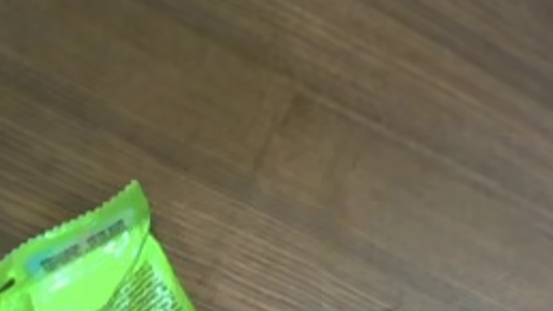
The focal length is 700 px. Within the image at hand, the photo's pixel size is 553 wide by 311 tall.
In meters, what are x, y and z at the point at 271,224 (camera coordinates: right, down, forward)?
(-0.003, 0.028, 0.288)

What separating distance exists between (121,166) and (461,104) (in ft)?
0.508

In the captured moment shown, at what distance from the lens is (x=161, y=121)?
273 mm

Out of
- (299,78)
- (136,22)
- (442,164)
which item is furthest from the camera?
(442,164)

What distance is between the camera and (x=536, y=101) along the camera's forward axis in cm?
34.9

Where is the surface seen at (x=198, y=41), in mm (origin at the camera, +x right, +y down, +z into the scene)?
(-32, -45, 283)

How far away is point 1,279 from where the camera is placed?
21.1cm

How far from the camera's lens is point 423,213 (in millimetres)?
319

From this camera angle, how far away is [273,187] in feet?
0.952

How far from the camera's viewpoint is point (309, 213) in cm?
29.6

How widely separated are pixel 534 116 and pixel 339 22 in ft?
0.338

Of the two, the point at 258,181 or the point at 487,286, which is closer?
the point at 258,181

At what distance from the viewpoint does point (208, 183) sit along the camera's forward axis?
0.278m

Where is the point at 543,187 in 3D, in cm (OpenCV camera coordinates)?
(11.6, 1.6, 34.6)

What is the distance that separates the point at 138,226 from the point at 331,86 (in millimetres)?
109

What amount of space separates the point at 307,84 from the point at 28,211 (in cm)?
12.6

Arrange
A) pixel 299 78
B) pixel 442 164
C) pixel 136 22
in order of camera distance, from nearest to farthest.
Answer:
pixel 136 22, pixel 299 78, pixel 442 164

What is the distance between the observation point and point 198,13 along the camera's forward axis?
0.933ft

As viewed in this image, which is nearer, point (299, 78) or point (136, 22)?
point (136, 22)

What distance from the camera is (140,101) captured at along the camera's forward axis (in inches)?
10.63

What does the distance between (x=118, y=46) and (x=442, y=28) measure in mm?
144

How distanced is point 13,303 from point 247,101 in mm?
124
